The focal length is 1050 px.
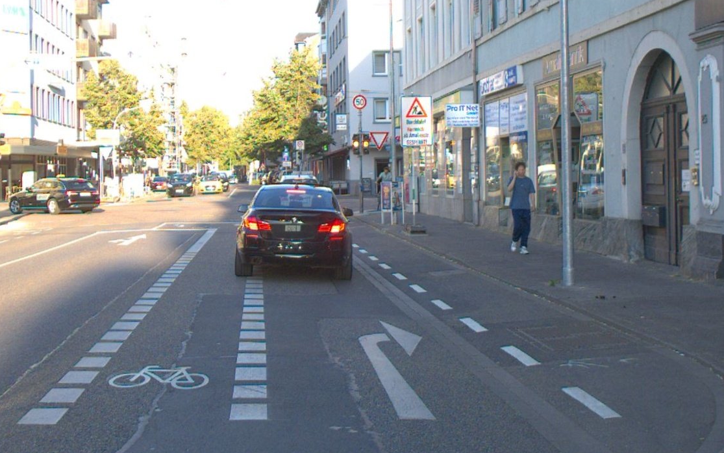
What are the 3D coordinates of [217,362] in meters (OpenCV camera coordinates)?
(-1.25, 1.12, 9.08)

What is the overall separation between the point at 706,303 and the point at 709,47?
164 inches

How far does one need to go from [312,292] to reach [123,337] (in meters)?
4.95

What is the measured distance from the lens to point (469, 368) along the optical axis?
9.06 meters

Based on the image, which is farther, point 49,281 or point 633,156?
point 633,156

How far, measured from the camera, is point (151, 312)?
1251cm

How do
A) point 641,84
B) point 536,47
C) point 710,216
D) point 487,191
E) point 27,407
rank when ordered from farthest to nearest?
point 487,191 > point 536,47 > point 641,84 > point 710,216 > point 27,407

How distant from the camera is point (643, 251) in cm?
1786

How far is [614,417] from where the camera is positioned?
705 cm

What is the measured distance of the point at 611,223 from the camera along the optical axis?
60.9ft

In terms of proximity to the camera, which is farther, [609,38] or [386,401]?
[609,38]

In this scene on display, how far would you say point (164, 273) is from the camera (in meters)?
17.7

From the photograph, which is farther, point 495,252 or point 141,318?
point 495,252

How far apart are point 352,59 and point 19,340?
2473 inches

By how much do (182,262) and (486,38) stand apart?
11.8 m

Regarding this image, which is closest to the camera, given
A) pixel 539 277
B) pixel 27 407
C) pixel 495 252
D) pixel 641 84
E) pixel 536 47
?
pixel 27 407

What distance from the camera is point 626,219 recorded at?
58.9 feet

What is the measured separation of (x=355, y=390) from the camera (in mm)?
8013

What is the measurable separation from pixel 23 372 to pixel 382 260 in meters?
12.9

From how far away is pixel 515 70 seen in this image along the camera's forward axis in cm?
2465

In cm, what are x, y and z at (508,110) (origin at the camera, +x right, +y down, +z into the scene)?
(365, -274, 2617)

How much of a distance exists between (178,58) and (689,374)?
3273cm

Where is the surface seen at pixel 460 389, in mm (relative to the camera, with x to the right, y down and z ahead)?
(749, 1183, 8130)
